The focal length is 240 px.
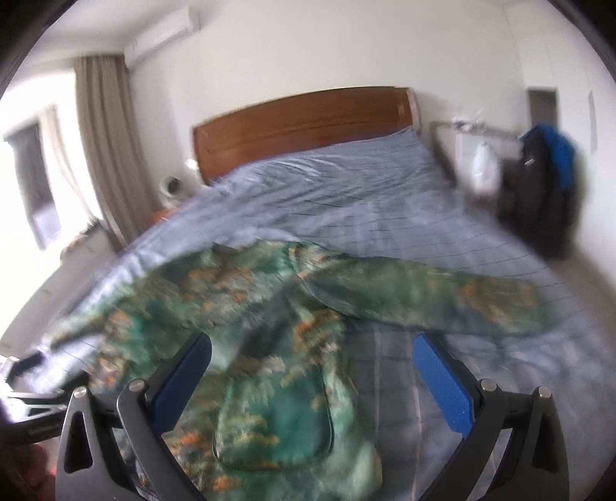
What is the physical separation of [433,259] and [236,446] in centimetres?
50.1

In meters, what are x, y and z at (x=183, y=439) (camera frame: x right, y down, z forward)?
(-0.150, 0.204, 0.192)

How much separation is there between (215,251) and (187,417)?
1.456 ft

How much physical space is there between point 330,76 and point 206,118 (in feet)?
3.651

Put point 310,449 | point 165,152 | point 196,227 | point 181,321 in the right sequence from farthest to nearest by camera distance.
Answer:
point 165,152 > point 196,227 > point 181,321 > point 310,449

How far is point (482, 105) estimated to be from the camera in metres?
1.302

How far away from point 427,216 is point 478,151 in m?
1.127

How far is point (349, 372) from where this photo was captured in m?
0.294

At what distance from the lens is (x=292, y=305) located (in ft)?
1.254

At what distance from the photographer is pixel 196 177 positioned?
195.6 cm

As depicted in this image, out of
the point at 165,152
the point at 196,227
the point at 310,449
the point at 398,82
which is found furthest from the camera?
the point at 165,152

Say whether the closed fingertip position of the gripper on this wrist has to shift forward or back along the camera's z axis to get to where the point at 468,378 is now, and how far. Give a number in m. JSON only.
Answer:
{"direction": "back", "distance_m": 0.060}

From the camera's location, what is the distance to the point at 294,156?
1520mm

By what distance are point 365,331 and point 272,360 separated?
0.148m

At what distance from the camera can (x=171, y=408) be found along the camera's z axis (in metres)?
0.065

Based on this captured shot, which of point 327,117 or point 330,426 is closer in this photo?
point 330,426

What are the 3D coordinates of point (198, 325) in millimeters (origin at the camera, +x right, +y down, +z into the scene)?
(-218, 116, 414)

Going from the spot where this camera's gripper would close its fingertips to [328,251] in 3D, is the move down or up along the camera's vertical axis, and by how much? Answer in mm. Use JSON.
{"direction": "up", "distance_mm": 66}

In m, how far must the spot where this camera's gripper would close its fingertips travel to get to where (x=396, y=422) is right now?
0.190

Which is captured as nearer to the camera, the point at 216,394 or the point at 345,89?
the point at 216,394

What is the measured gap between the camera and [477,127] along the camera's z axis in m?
1.235

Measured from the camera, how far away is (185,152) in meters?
1.827

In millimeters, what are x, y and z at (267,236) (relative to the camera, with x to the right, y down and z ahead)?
(-131, -90, 715)

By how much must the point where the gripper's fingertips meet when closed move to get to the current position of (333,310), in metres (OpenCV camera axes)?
(0.035, 0.035, 0.242)

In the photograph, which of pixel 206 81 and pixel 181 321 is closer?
pixel 181 321

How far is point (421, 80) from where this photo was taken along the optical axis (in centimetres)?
130.9

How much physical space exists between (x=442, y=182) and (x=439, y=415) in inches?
43.67
